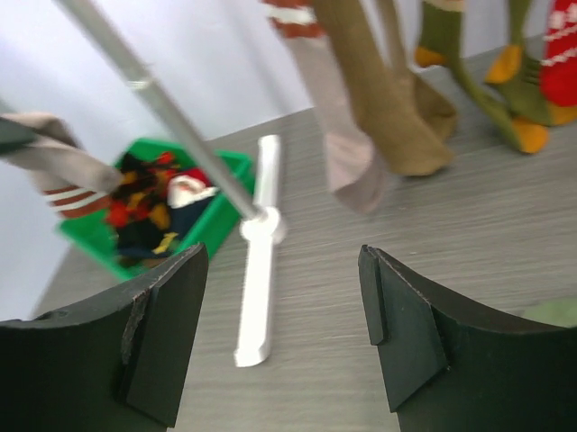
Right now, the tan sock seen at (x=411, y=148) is 0.284 m from the gripper tips.
